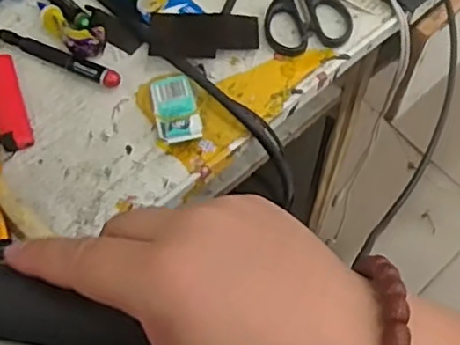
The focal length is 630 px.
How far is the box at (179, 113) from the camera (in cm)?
46.8
